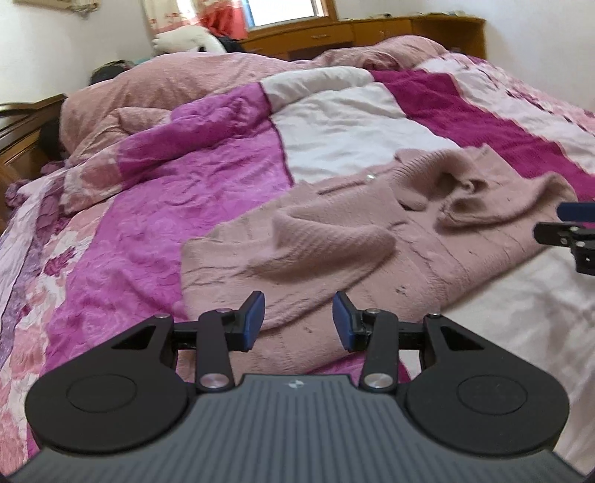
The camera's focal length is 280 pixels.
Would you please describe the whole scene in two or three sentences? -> A dusty-pink garment lies loosely folded on a bed covered with a patchwork quilt in magenta, white and floral patterns. A black and grey gripper with blue-tipped fingers reaches in from the bottom, and part of a similar dark device shows at the right edge. Behind the bed are brown furniture, pale walls and a bright window with a patterned curtain.
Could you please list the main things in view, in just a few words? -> Garment, quilt, bed, gripper, furniture, window, curtain
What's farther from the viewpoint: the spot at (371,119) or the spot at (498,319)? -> the spot at (371,119)
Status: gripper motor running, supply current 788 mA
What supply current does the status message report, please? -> 788 mA
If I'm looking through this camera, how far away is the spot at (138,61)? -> 192.5 cm
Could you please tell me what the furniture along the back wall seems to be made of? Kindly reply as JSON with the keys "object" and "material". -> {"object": "furniture along the back wall", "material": "wood"}
